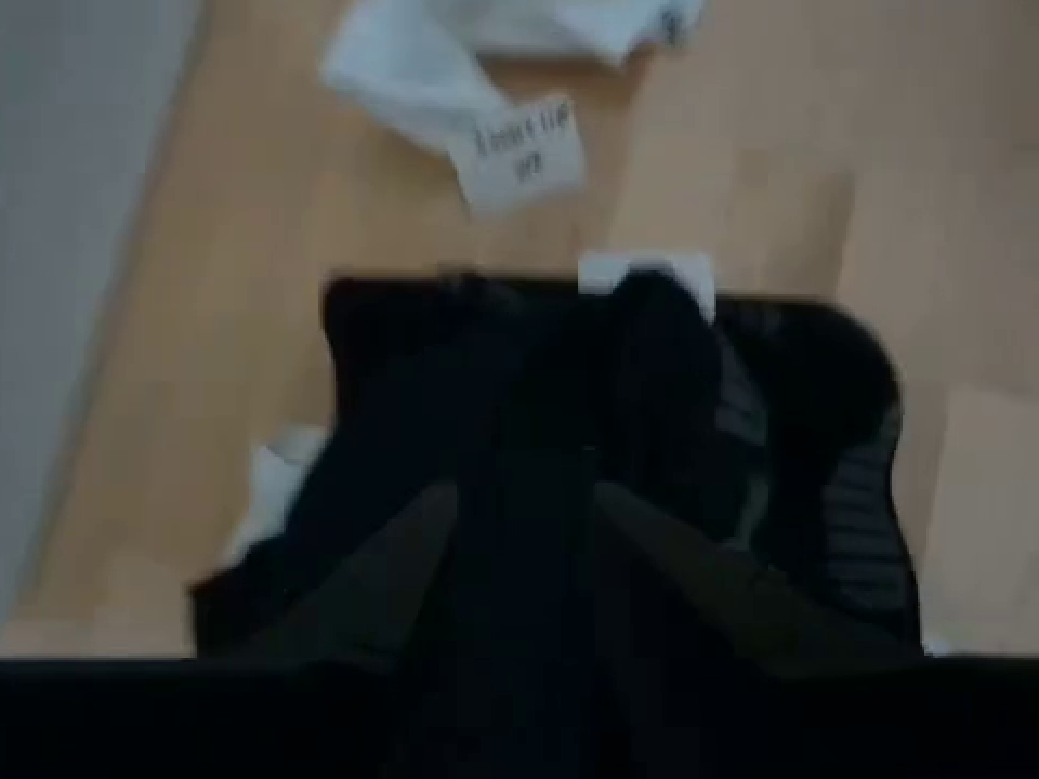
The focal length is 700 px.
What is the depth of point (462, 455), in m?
0.18
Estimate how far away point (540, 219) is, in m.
0.28
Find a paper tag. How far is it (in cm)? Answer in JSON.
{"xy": [516, 159], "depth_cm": 27.4}
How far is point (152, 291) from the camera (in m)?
0.31
